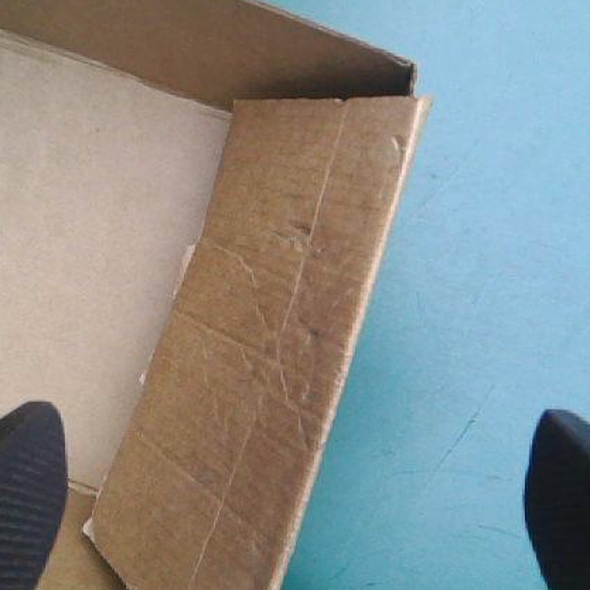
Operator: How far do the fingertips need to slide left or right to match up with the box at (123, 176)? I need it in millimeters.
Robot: left by 74 millimeters
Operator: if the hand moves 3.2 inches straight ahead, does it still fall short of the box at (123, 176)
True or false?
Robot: true
